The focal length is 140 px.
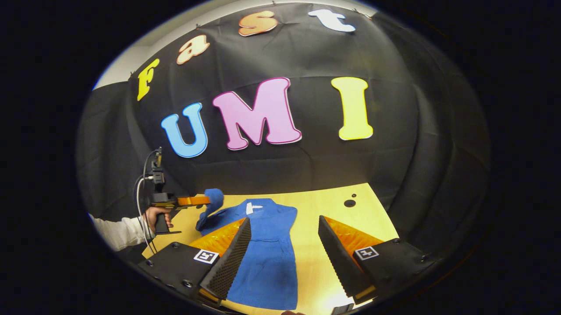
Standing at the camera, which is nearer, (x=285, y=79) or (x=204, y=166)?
(x=285, y=79)

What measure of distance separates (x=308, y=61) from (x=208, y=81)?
0.467 metres

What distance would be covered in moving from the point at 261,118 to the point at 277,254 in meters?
0.597

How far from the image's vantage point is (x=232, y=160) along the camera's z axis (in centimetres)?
69.5

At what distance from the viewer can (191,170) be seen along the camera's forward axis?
767 mm

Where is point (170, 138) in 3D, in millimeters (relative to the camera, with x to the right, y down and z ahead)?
(-672, -156, 649)

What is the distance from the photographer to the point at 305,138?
1.924 feet

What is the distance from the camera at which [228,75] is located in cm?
48.6

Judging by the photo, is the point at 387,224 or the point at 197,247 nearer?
the point at 197,247

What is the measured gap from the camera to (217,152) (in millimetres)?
683

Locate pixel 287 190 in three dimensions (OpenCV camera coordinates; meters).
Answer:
(0.033, 0.187, 0.754)

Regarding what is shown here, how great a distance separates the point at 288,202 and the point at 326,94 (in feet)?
1.948

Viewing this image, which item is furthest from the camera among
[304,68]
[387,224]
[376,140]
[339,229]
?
[376,140]

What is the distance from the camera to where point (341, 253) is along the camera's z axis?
72 millimetres

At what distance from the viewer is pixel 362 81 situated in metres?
0.422

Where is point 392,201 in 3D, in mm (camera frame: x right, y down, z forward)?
(741, 304, 688)

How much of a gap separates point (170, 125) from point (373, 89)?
1.067 meters

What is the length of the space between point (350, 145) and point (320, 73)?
0.378 metres

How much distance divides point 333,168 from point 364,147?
18.8 centimetres

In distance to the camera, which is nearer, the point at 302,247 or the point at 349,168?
the point at 302,247

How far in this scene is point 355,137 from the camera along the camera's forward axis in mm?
544

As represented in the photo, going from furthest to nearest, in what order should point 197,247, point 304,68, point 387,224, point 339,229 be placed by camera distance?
1. point 304,68
2. point 387,224
3. point 339,229
4. point 197,247

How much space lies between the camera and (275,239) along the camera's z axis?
1.481ft
